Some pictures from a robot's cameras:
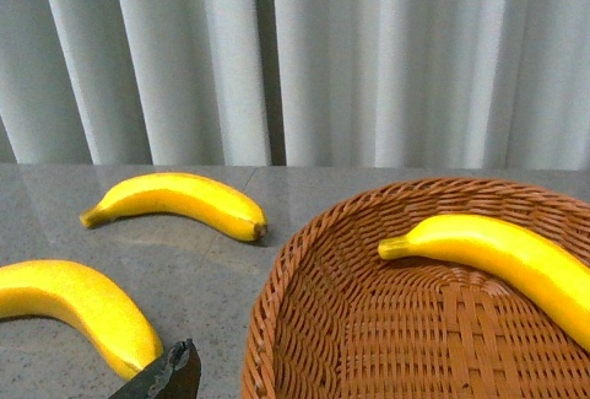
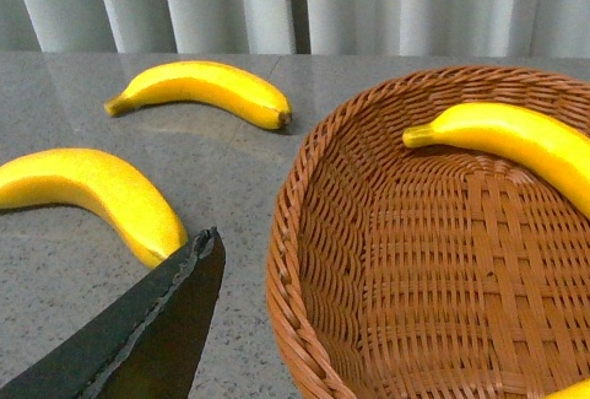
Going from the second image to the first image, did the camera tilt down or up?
up

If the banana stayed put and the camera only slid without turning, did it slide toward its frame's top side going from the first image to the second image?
no

